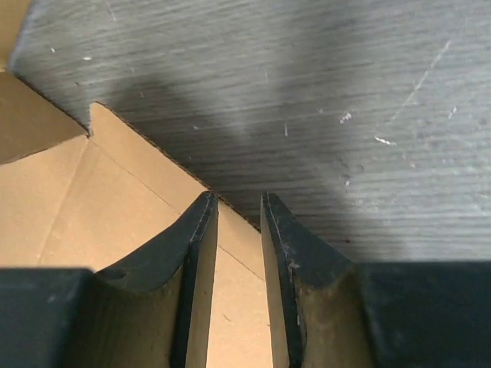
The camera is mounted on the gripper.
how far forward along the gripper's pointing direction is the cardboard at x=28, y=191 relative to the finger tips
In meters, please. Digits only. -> 0.05
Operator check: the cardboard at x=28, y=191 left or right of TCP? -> left
